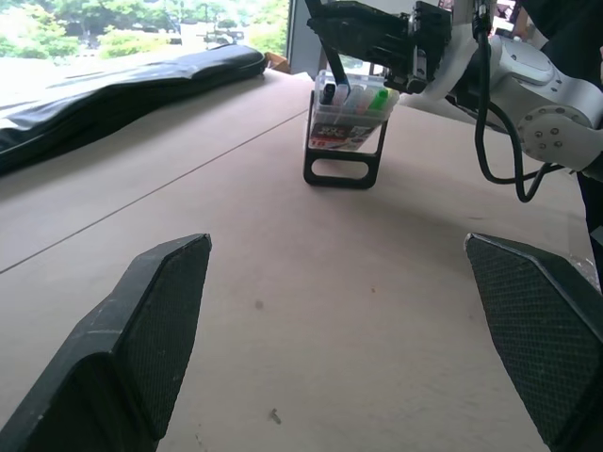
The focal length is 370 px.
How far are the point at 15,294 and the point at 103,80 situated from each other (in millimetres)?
287

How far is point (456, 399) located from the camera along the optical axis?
198 mm

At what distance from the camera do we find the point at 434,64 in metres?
0.262

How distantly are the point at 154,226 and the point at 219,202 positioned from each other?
0.197 ft

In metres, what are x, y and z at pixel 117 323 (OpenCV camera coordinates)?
(-0.030, 0.016, 0.061)

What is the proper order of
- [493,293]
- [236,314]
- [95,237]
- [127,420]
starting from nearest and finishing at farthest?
[127,420]
[493,293]
[236,314]
[95,237]

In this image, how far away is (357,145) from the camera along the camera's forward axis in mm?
371

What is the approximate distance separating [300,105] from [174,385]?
1.724 feet

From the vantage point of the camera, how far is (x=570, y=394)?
62mm

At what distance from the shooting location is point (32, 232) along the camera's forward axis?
0.264m

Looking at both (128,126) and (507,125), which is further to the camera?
(128,126)

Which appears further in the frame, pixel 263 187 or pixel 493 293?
pixel 263 187

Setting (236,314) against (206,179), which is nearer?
(236,314)

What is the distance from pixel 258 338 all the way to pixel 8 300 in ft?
0.487

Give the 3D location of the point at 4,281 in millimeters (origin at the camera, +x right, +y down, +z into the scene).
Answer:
(-183, 33, 225)

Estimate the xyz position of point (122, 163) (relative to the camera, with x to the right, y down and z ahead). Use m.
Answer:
(-0.174, -0.063, 0.358)

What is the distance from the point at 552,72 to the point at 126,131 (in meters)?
0.408

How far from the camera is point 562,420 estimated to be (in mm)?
63

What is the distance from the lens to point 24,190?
0.991 ft

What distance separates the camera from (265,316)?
9.08 inches

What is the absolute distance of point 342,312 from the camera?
0.241 meters

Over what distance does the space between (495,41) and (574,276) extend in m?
0.244

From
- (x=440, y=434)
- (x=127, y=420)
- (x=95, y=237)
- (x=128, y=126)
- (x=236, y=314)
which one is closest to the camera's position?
(x=127, y=420)
